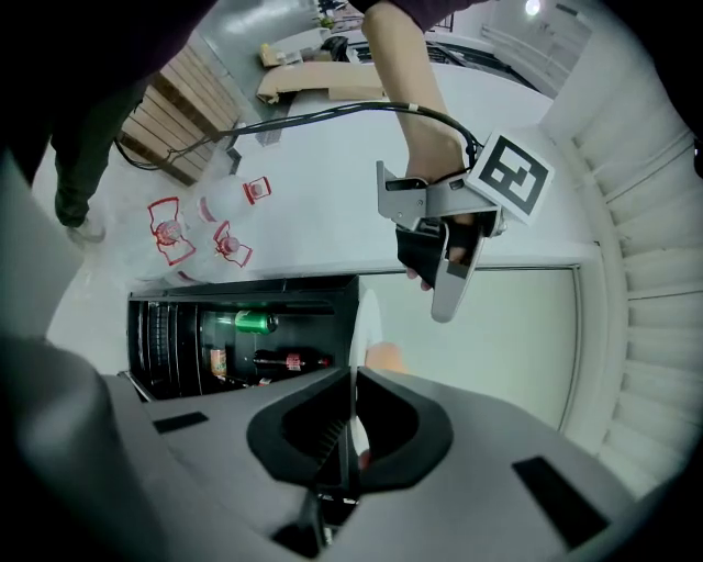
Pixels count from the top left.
The camera is separated from the surface at (486, 288) by 30 inches.
The camera is separated from the surface at (482, 371) by 29 inches.
The camera is separated from the surface at (313, 294) by 9 inches.
